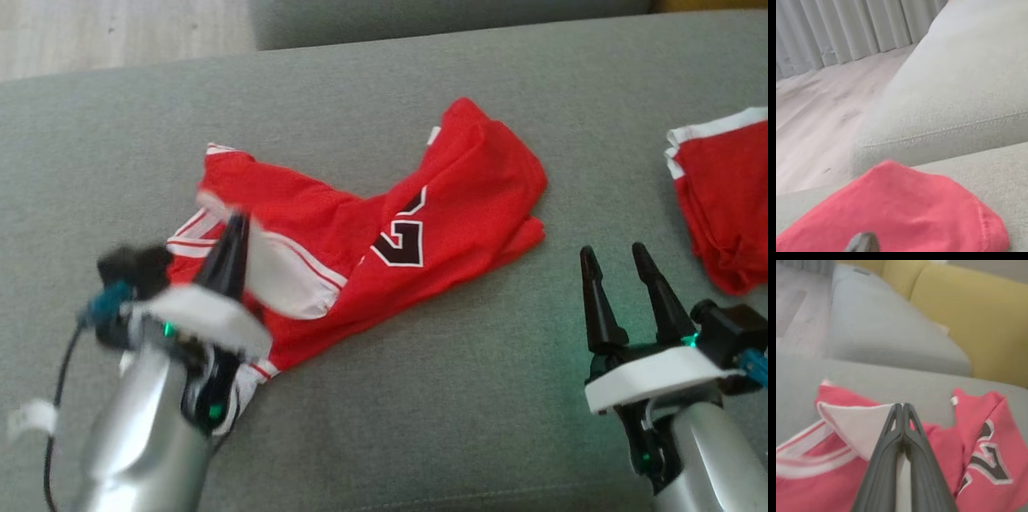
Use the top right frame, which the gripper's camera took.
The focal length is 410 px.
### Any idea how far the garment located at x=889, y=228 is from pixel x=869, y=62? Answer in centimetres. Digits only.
345.6

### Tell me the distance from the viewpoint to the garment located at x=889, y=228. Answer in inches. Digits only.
8.9

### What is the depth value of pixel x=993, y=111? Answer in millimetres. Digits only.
616

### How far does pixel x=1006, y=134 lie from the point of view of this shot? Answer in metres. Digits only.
0.595

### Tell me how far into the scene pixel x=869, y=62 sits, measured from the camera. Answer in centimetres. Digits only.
362.7

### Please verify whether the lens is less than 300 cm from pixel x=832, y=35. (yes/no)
no

